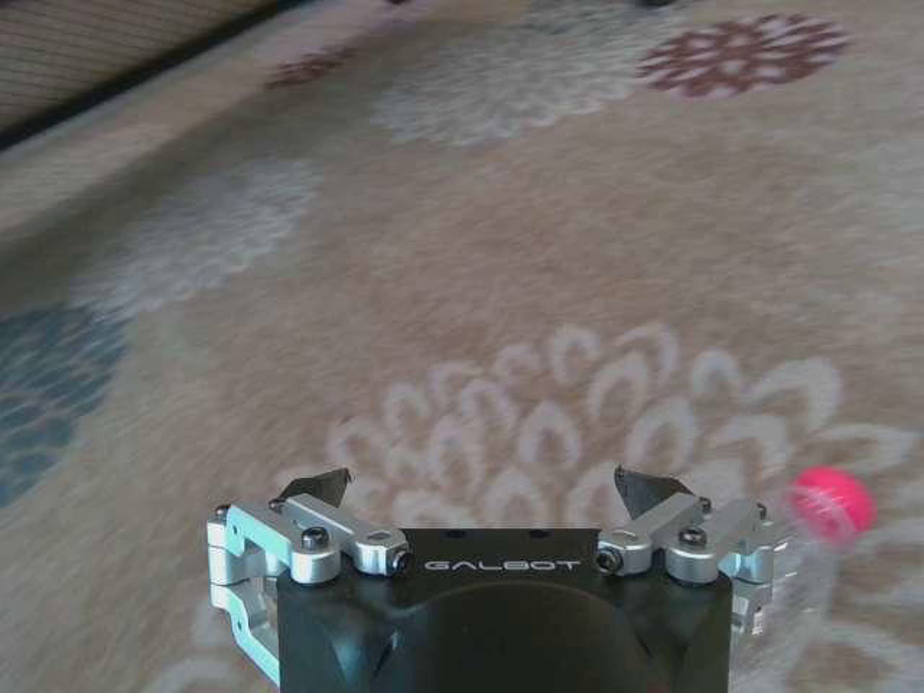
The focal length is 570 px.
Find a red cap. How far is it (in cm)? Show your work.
Pixel: (833, 506)
Opposite edges: (809, 526), (856, 479)
Size in the image = √((856 − 809)² + (526 − 479)²) = 66 px
Real size ≈ 2.9 cm
Distance from the camera = focal length × real size / size in the image = 570 × 2.9 / 66 = 25.0 cm
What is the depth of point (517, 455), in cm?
35.5
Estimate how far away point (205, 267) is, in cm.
64.5
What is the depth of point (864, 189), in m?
0.43
